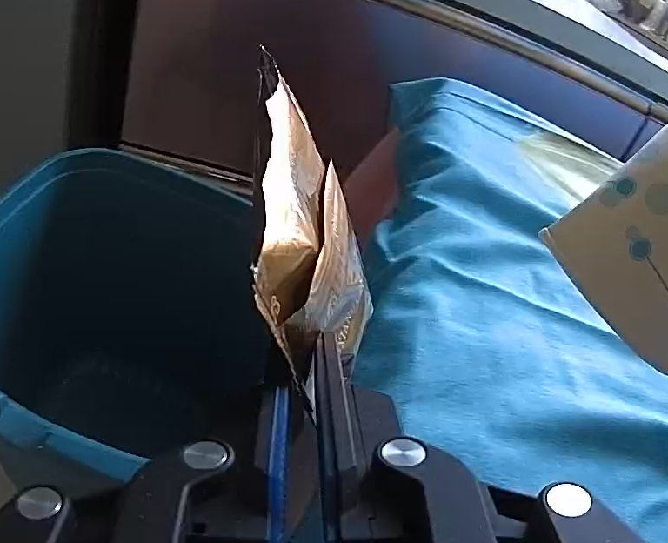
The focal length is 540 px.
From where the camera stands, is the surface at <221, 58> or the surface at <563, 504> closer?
Out of the surface at <221, 58> and the surface at <563, 504>, closest to the camera is the surface at <563, 504>.
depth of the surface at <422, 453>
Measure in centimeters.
Measured from the camera, the surface at <422, 453> is 8.3 centimeters away.
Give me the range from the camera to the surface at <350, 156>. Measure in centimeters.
The camera sees the surface at <350, 156> at a depth of 69.7 centimeters.
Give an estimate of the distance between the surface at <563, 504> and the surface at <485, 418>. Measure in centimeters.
The Euclidean distance from the surface at <563, 504> to the surface at <485, 418> measures 14.3 centimeters.
